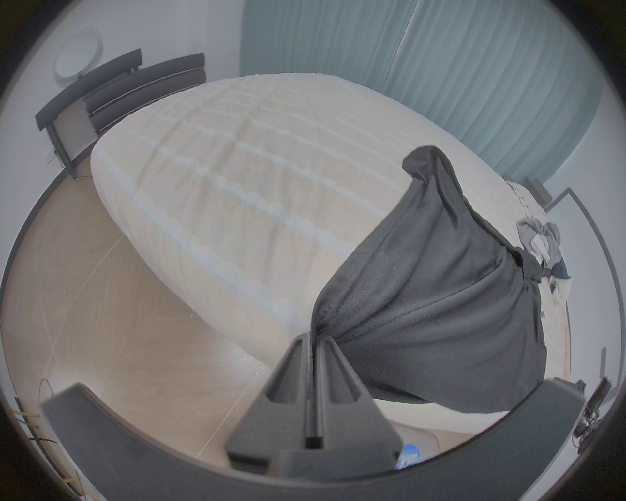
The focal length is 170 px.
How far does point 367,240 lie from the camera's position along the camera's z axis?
165 millimetres

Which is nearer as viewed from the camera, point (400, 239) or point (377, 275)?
point (377, 275)

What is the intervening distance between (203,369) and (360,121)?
791 millimetres

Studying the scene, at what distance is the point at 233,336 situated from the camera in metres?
0.12

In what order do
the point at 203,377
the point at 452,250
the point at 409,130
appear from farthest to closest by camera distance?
the point at 409,130
the point at 203,377
the point at 452,250

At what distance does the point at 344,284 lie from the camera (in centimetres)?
12.9

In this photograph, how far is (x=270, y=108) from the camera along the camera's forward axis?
28.5cm

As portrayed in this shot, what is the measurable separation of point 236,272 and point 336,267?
8.7 cm

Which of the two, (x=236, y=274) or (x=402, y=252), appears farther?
(x=402, y=252)

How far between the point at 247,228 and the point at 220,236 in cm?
2.6

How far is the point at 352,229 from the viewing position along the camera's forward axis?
0.576 feet

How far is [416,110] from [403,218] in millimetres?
1573

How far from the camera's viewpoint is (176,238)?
0.13 m

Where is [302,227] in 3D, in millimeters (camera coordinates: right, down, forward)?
(-10, -23, 164)

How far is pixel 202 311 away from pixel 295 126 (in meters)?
0.32

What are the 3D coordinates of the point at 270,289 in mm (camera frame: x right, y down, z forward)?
(-33, 32, 132)

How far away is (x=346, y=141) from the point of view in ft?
0.90

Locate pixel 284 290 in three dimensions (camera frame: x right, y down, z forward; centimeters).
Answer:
(-2.3, 3.3, 13.4)

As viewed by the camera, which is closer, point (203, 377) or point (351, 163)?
point (351, 163)

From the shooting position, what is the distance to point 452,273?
15.5 cm

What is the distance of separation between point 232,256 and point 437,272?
0.20m

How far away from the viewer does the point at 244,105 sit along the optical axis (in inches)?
10.73

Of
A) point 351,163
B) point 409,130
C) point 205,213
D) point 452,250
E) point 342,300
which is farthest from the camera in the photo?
point 409,130
